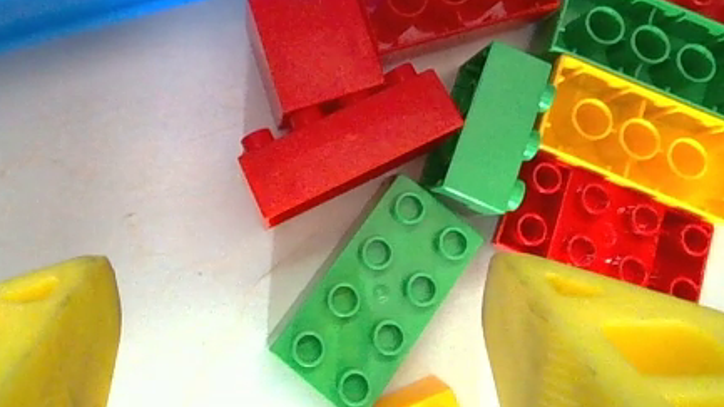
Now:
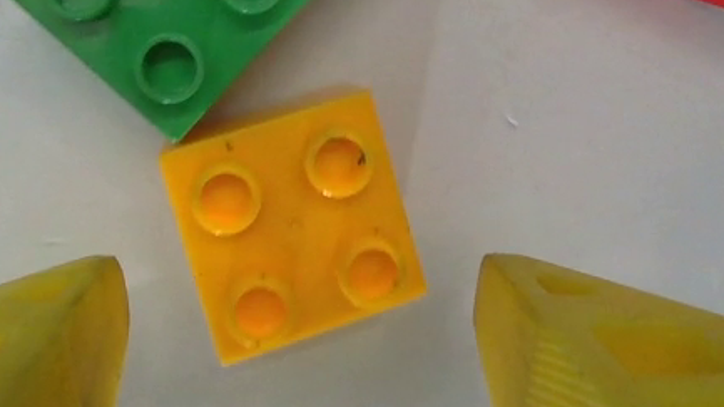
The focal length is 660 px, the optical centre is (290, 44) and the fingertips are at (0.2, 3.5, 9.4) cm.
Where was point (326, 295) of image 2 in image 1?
out of view
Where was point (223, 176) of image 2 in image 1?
out of view
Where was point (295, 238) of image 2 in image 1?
out of view
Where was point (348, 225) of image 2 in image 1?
out of view
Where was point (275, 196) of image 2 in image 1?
out of view
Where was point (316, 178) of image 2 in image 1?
out of view
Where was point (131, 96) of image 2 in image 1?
[336, 403]
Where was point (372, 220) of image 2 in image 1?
out of view
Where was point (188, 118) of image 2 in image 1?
out of view
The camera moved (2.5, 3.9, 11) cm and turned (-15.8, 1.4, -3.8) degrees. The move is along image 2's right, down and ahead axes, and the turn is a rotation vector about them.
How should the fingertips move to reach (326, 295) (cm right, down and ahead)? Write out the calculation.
In image 1: out of view, so can't triangulate
Estimated depth ≈ 9.1 cm
Right of the camera = (x - centre x) × depth / focal length = (326 - 290) × 9.1 / 660 = 0.5 cm
Down from the camera = (y - centre y) × depth / focal length = (295 - 44) × 9.1 / 660 = 3.5 cm
Offset = (right, down, depth) - fingertips = (0.5, 3.5, 9.1) - (0.2, 3.5, 9.4) = (0.3, 0.0, -0.3) cm
Between the fingers? yes
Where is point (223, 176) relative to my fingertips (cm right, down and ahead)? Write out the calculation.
In image 1: out of view, so can't triangulate
Estimated depth ≈ 8.9 cm
Right of the camera = (x - centre x) × depth / focal length = (223 - 290) × 8.9 / 660 = -0.9 cm
Down from the camera = (y - centre y) × depth / focal length = (176 - 44) × 8.9 / 660 = 1.8 cm
Offset = (right, down, depth) - fingertips = (-0.9, 1.8, 8.9) - (0.2, 3.5, 9.4) = (-1.1, -1.7, -0.5) cm
Between the fingers? maybe
